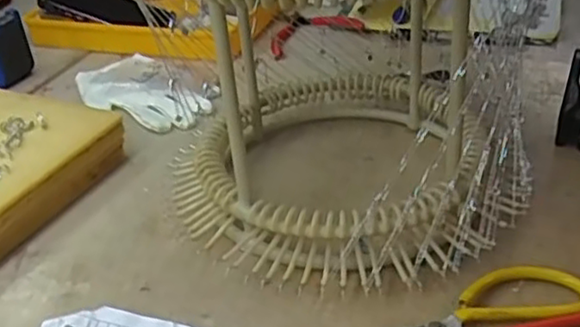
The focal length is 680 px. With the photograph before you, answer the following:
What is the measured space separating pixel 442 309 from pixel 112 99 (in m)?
0.383

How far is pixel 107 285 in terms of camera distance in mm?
430

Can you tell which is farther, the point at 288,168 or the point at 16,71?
the point at 16,71

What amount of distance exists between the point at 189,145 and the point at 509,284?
10.52 inches

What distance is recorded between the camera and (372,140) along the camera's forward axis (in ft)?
1.805

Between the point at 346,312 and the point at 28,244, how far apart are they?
0.229 m

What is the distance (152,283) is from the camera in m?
0.425

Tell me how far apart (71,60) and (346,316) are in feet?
1.598

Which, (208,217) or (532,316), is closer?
(532,316)

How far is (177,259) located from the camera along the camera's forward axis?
17.17 inches

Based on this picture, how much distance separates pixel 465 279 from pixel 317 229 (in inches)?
3.58

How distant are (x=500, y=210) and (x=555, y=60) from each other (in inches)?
10.42

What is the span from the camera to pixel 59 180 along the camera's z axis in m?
0.484

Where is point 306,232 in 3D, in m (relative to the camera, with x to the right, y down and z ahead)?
(0.010, 0.041, 0.407)

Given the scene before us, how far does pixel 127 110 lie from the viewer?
0.623m

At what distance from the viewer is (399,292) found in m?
0.402

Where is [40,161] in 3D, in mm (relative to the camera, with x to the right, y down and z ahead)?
(-182, -1, 486)

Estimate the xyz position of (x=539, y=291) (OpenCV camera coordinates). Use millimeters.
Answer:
(142, 73, 397)

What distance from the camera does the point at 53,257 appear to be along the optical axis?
45.5 cm

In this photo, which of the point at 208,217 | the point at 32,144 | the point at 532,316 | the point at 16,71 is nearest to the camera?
the point at 532,316

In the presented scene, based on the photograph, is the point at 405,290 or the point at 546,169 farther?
the point at 546,169

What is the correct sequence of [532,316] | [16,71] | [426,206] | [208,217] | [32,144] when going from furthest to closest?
1. [16,71]
2. [32,144]
3. [208,217]
4. [426,206]
5. [532,316]

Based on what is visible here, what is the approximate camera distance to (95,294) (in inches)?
16.66
